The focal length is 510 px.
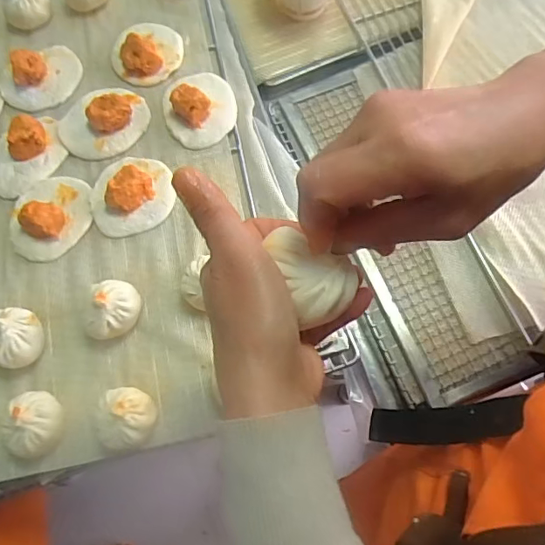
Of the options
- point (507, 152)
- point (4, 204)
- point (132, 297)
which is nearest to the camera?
point (507, 152)

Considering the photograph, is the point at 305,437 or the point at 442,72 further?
the point at 442,72

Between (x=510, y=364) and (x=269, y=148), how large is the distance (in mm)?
342

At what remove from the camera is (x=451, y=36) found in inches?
24.35

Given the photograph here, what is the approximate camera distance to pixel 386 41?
2.131 feet

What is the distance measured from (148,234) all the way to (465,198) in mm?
394

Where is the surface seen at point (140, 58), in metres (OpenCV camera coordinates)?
(-0.150, -0.242, 0.581)

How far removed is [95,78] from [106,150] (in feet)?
0.35

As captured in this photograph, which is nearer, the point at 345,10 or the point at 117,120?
the point at 117,120

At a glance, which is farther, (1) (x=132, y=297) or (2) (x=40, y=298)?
(2) (x=40, y=298)

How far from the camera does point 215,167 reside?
0.56m

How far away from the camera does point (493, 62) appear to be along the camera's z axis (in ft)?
1.99

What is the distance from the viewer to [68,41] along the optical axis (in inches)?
24.54

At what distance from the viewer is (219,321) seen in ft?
0.74

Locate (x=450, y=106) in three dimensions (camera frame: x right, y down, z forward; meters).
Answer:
(0.077, -0.072, 0.222)

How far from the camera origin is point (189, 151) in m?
0.56

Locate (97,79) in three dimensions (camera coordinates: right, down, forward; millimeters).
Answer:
(-206, -227, 602)

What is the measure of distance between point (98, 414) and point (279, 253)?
28.7cm

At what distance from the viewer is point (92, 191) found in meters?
0.54

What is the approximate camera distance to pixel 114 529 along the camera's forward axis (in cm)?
114.2

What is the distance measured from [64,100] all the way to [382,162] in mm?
507

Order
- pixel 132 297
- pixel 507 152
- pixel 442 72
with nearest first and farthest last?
pixel 507 152 → pixel 132 297 → pixel 442 72

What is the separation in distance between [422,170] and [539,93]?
72mm
